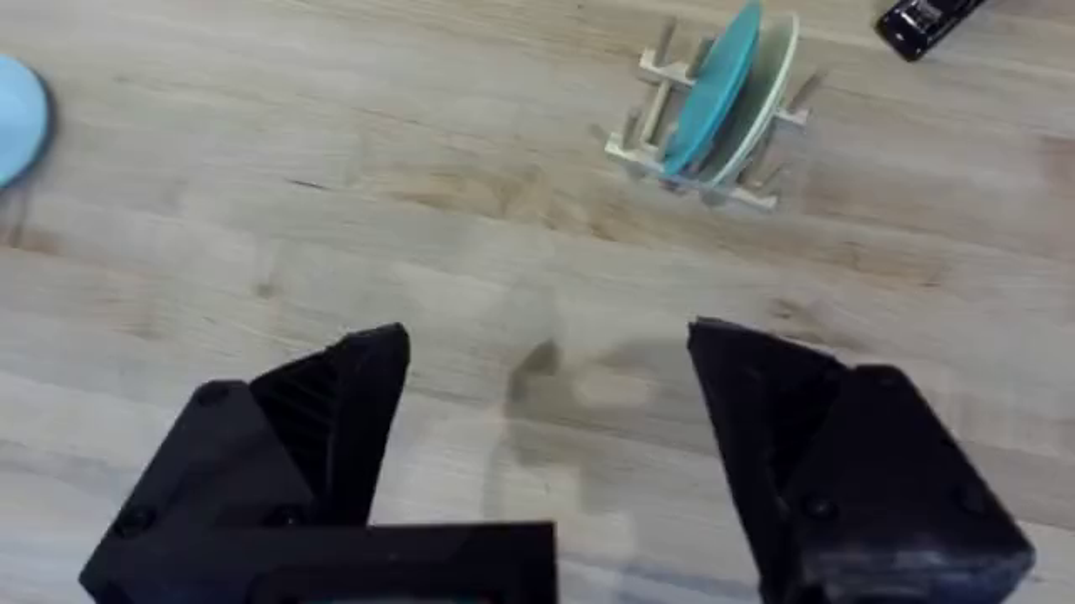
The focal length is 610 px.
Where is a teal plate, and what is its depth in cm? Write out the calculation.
Position in the image: (24, 101)
Opposite edges: (24, 66), (24, 170)
Size in the image = 170 - 66 = 104 px
True size ~ 8.4 cm
Distance from the camera = focal length * true size / size in the image = 610 * 8.4 / 104 = 49.3 cm
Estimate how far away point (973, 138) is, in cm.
44.8
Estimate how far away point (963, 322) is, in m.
0.429
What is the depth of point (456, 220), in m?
0.453
